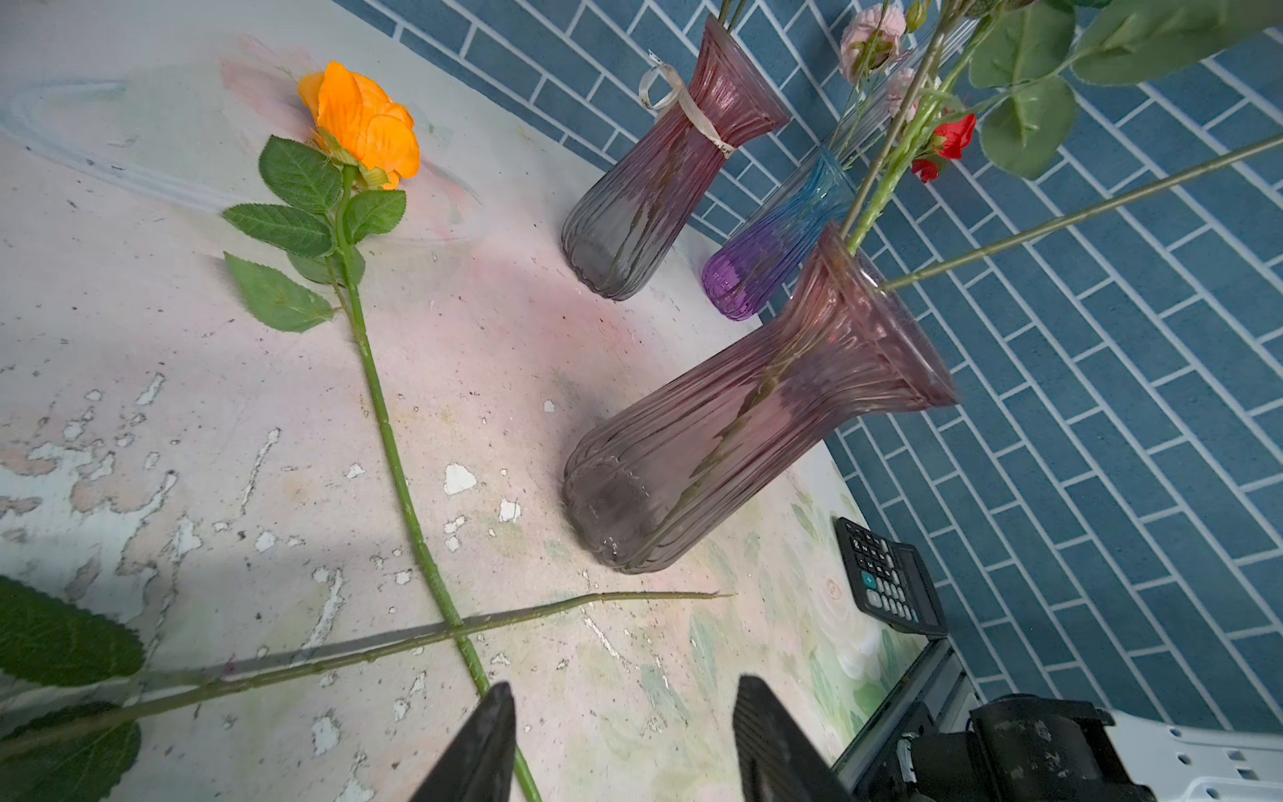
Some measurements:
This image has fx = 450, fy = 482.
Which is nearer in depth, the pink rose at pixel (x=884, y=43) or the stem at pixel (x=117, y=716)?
The stem is in front.
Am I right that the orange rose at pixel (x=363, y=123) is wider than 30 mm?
yes
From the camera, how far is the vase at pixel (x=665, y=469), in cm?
26.7 cm, roughly.
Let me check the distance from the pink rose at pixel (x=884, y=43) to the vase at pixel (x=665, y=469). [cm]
Estimated: 65.8 cm.
